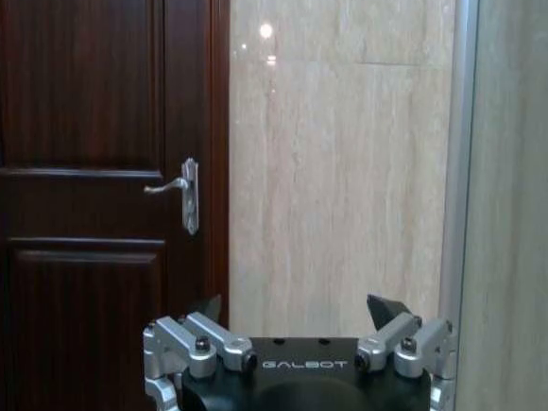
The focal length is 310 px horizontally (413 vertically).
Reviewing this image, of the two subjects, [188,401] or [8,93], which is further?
[8,93]

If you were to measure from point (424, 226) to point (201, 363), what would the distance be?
707mm

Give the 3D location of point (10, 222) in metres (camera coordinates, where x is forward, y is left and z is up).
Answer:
(0.818, 0.699, -0.034)

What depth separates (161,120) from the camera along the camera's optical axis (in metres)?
0.795

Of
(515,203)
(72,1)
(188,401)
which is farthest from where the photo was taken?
(72,1)

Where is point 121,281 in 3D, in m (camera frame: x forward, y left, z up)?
(0.828, 0.410, -0.152)

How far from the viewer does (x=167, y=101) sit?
791 mm

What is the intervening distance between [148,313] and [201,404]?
79.5cm

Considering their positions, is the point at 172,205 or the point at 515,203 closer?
the point at 515,203

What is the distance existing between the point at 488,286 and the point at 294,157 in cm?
48.9

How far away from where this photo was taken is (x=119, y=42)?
0.782 m

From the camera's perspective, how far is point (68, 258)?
82.5cm

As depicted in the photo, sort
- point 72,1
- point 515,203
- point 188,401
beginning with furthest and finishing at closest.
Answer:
point 72,1, point 515,203, point 188,401

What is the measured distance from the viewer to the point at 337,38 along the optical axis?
0.685 m

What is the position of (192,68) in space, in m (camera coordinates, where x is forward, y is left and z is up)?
(0.784, 0.209, 0.263)

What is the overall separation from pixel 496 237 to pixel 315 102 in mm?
463

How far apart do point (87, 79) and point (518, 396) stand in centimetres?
115.4

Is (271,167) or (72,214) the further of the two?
(72,214)

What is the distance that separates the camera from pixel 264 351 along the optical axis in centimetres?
13.7

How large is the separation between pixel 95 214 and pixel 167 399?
0.799 metres

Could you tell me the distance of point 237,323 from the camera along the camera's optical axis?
733 mm

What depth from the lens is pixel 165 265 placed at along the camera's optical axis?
82.3 centimetres

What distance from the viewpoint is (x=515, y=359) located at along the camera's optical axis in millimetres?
650
